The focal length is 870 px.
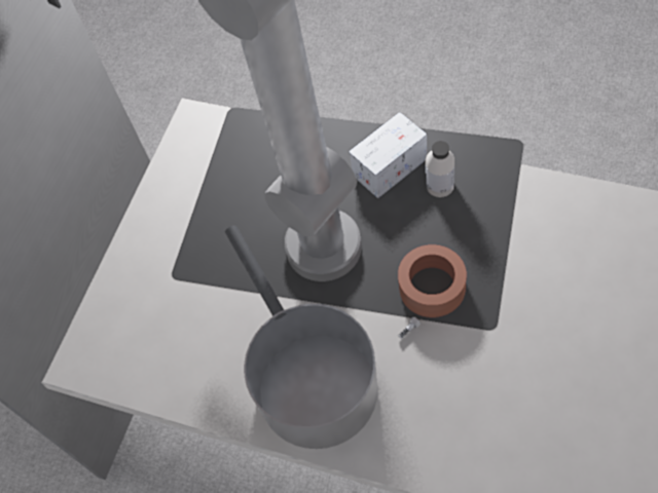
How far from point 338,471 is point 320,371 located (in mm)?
166

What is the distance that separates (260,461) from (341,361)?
2.778ft

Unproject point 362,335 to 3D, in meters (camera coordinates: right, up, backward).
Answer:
(0.052, -0.138, -1.351)

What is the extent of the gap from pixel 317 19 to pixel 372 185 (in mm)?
1482

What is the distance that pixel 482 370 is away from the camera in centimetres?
139.8

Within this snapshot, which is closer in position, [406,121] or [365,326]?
[365,326]

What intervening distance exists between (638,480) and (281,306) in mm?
591

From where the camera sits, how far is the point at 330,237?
1.439 m

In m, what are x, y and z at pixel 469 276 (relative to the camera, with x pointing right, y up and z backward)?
(0.238, -0.051, -1.481)

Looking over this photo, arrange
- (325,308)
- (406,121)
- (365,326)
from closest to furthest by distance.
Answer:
(325,308)
(365,326)
(406,121)

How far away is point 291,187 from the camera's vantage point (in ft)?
4.294

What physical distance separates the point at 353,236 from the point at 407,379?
0.265m

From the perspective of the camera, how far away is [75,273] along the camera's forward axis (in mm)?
1825

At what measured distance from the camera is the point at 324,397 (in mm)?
1398

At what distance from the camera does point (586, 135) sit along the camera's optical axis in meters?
2.548

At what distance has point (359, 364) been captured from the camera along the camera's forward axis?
1.420 meters

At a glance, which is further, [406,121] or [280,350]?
[406,121]

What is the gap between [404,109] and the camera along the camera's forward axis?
2.664m

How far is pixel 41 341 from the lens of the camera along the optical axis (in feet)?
5.759

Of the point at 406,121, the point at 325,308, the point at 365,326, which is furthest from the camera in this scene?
the point at 406,121

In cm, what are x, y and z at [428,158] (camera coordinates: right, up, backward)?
(17.1, 15.1, -150.3)

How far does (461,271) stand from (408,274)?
0.086m
